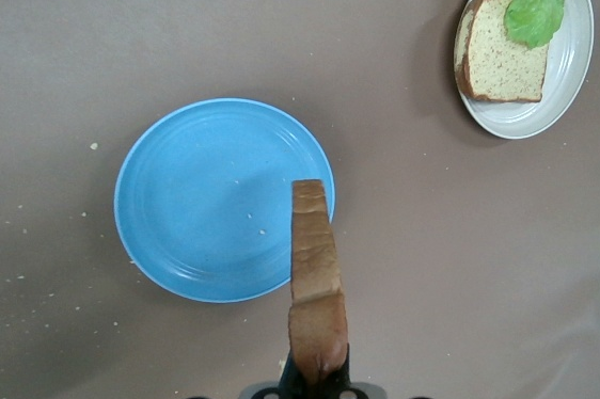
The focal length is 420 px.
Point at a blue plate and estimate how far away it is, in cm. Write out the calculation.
Pixel: (203, 197)
Endpoints: (161, 285), (280, 111)
Span in the image = √((280 − 161)² + (285 − 111)²) = 211 px
Physical span ≈ 19.6 cm
Distance = focal length × physical span ÷ span in the image = 420 × 19.6 ÷ 211 = 39.0 cm
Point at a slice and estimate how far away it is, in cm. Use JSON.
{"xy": [499, 69], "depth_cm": 44.3}
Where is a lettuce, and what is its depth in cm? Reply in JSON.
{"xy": [535, 12], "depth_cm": 43.1}
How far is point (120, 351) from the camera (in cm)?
41.1
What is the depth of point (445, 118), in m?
0.48
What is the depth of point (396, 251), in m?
0.51
